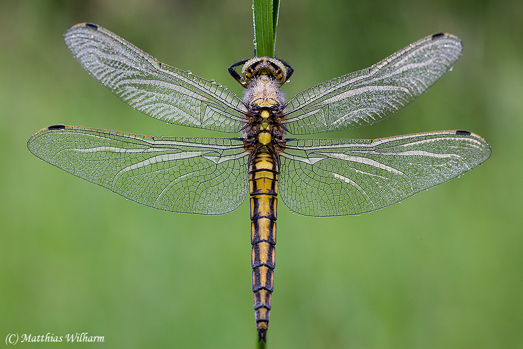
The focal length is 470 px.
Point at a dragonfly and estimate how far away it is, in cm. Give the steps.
Pixel: (260, 139)
Edges: (34, 136), (489, 145)
Size in pixels = sqrt((489 - 34)^2 + (145 - 136)^2) = 455 px
True size: about 7.5 cm
Depth = focal length * true size / size in pixels = 470 * 7.5 / 455 = 7.7 cm
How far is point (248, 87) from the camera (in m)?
0.08
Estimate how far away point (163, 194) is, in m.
0.08
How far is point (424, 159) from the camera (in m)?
0.08
